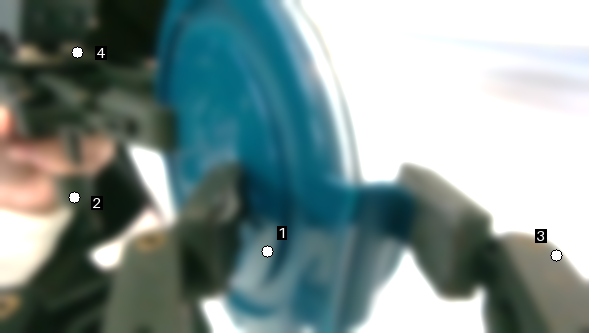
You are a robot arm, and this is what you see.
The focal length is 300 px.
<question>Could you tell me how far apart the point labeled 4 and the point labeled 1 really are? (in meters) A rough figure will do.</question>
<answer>0.21 meters</answer>
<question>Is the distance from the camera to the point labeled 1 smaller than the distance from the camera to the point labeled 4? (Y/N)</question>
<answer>Y</answer>
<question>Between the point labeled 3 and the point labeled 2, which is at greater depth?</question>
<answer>the point labeled 2</answer>
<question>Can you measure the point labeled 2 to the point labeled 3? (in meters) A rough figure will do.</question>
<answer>0.29 meters</answer>
